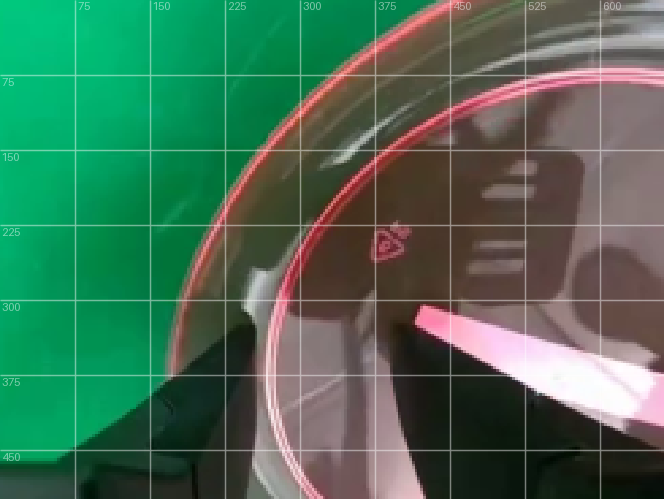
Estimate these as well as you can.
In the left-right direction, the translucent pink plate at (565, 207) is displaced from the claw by 4.6 cm to the right.
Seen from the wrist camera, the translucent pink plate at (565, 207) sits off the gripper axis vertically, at 3.0 cm up.
